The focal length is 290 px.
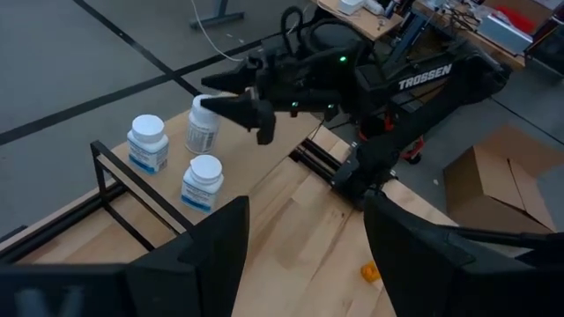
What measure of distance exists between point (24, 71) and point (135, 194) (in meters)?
1.96

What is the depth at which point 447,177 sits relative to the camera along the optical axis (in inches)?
97.68

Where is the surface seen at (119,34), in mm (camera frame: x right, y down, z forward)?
(-1300, -1001, 2233)

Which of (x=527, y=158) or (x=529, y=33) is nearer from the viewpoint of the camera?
(x=529, y=33)

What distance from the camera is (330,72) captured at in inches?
15.68

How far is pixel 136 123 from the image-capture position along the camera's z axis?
37.4 centimetres

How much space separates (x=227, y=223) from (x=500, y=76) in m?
0.57

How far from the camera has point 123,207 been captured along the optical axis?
531 mm

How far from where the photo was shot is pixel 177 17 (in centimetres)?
270.9

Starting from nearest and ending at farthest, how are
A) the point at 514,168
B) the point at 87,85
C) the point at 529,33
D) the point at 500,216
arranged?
the point at 87,85 → the point at 500,216 → the point at 529,33 → the point at 514,168

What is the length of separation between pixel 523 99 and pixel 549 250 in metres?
4.55

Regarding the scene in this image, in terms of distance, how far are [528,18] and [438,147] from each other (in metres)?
1.23

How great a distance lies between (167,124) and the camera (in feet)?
1.63

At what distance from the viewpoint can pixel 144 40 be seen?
2308 mm

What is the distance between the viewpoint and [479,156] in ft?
7.51

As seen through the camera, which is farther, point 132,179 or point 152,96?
point 152,96

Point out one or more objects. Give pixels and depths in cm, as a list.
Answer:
- white bottle [202, 130]: 44.0 cm

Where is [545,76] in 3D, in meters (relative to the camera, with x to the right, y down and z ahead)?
(4.099, -1.338, 4.435)
